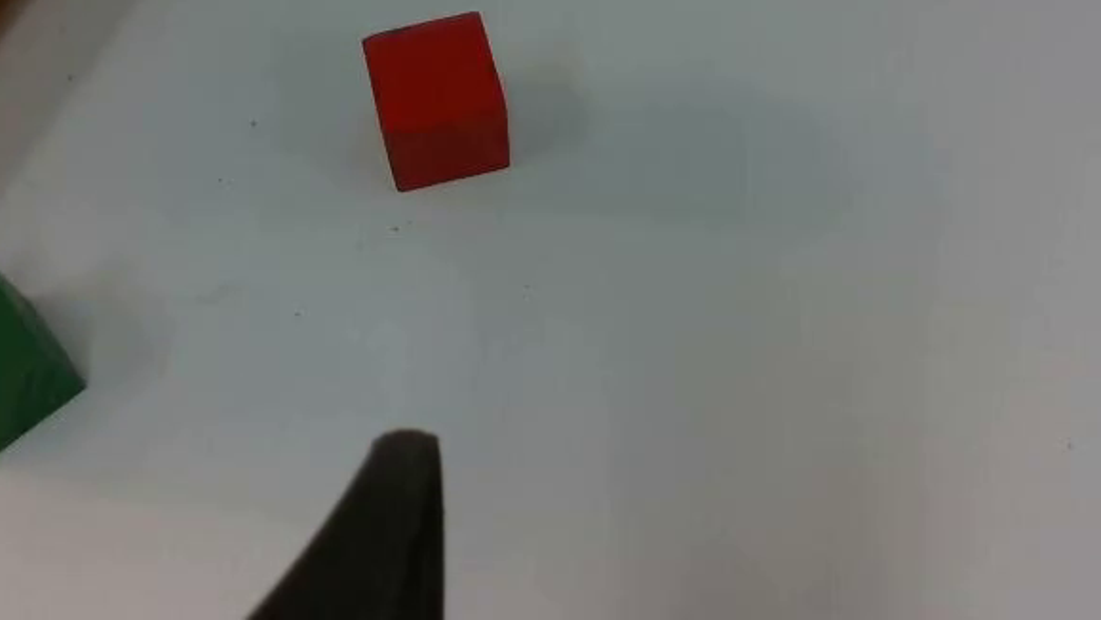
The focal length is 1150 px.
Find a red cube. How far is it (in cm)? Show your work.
Position in the image: (436, 82)
Edges: (421, 23), (457, 177)
Size in the image = √((457 − 421)² + (177 − 23)²) = 158 px
Actual size ≈ 6.5 cm
Depth = focal length × actual size / size in the image = 1150 × 6.5 / 158 = 47.3 cm
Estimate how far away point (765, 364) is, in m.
0.443
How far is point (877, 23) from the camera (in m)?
0.516
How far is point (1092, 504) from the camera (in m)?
0.412
